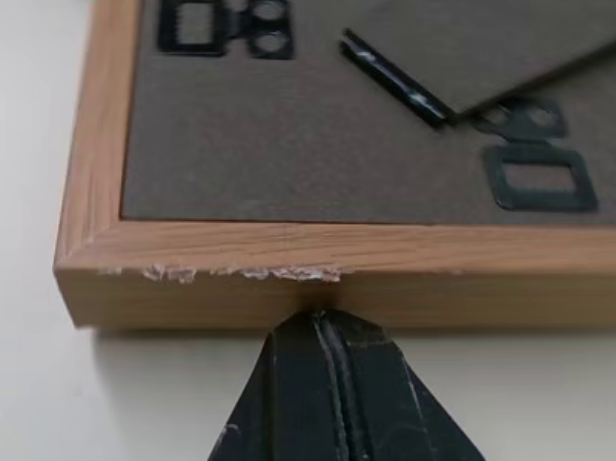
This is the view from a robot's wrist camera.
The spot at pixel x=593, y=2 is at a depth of 14.6 centimeters.
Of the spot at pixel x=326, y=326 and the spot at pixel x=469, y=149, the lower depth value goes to the spot at pixel x=326, y=326.
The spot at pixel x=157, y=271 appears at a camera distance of 8.6 centimeters.
